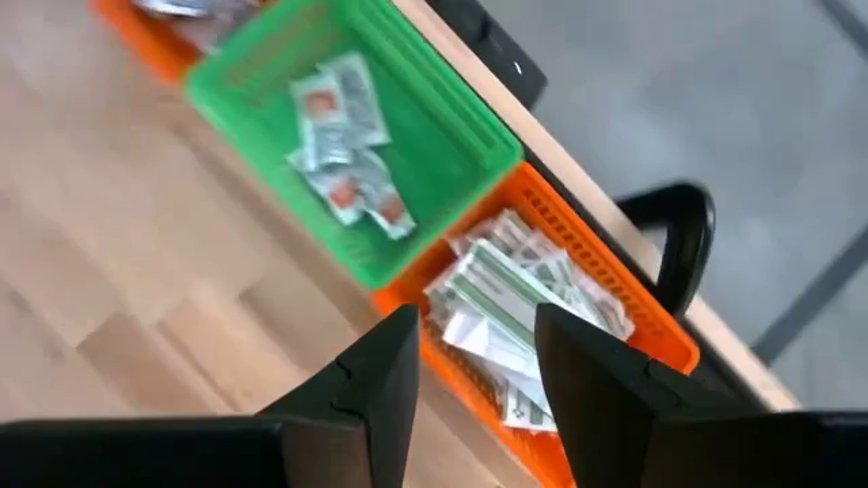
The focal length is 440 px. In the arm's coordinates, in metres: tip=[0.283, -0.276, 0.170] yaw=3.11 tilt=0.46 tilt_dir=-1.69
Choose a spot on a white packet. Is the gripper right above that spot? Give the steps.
White packet: at (369, 129)
Where the gripper would land: (450, 300)
Gap right in the image ~ -0.051 m
Gap up in the image ~ 0.107 m
Image right, in the arm's axes = (cos(yaw), sin(yaw)) = (cos(3.11), sin(3.11)) = (-1.000, 0.032)
Image up, in the arm's axes = (-sin(yaw), cos(yaw)) = (-0.032, -1.000)
Move = gap right * image right + gap up * image up = -0.051 * (-1.000, 0.032) + 0.107 * (-0.032, -1.000) = (0.048, -0.109) m
New position = tip + move = (0.283, -0.276) + (0.048, -0.109) = (0.331, -0.385) m
Length of the move = sqrt(0.048**2 + (-0.109)**2) = 0.119 m
Lined up (within 0.02 m)? 0.119 >= 0.02, so no
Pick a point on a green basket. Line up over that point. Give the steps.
Green basket: at (453, 151)
Where the gripper would land: (450, 300)
Gap right in the image ~ 0.003 m
Gap up in the image ~ 0.096 m
Image right, in the arm's axes = (cos(yaw), sin(yaw)) = (cos(3.11), sin(3.11)) = (-1.000, 0.032)
Image up, in the arm's axes = (-sin(yaw), cos(yaw)) = (-0.032, -1.000)
Move = gap right * image right + gap up * image up = 0.003 * (-1.000, 0.032) + 0.096 * (-0.032, -1.000) = (-0.006, -0.096) m
New position = tip + move = (0.283, -0.276) + (-0.006, -0.096) = (0.277, -0.372) m
Length of the move = sqrt((-0.006)**2 + (-0.096)**2) = 0.096 m
Already lined up (within 0.02 m)? 0.096 >= 0.02, so no
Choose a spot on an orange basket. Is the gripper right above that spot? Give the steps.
Orange basket: at (522, 194)
Where the gripper would land: (450, 300)
Gap right in the image ~ 0.042 m
Gap up in the image ~ 0.061 m
Image right, in the arm's axes = (cos(yaw), sin(yaw)) = (cos(3.11), sin(3.11)) = (-1.000, 0.032)
Image up, in the arm's axes = (-sin(yaw), cos(yaw)) = (-0.032, -1.000)
Move = gap right * image right + gap up * image up = 0.042 * (-1.000, 0.032) + 0.061 * (-0.032, -1.000) = (-0.044, -0.060) m
New position = tip + move = (0.283, -0.276) + (-0.044, -0.060) = (0.239, -0.336) m
Length of the move = sqrt((-0.044)**2 + (-0.060)**2) = 0.074 m
Lined up (within 0.02 m)? 0.074 >= 0.02, so no
